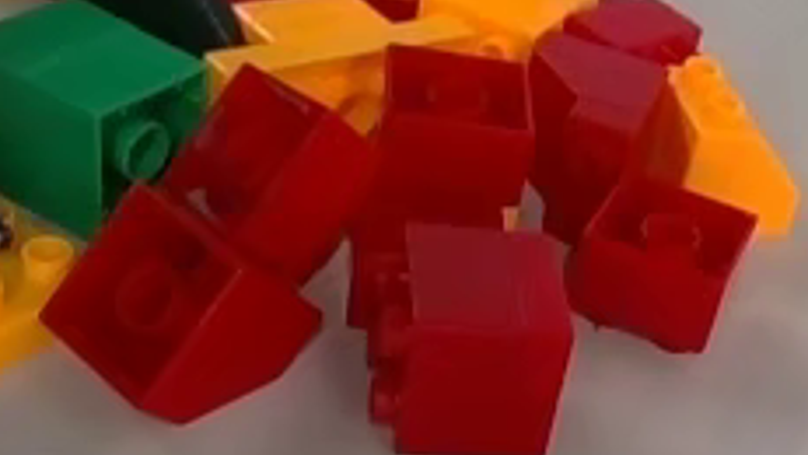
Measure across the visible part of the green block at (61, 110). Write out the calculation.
Actual span: about 4.1 cm
Opposite edges: (17, 201), (109, 16)
Span in pixels = sqrt((109 - 17)^2 + (201 - 16)^2) = 207 px
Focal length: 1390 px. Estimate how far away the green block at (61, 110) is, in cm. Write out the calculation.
Depth = focal length * actual span / span in pixels = 1390 * 4.1 / 207 = 27.5 cm
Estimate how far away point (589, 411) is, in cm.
27.4
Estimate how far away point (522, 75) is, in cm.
29.2
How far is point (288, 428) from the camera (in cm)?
25.4
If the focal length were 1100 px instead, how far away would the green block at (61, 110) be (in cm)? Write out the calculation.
Depth = focal length * actual span / span in pixels = 1100 * 4.1 / 207 = 21.8 cm
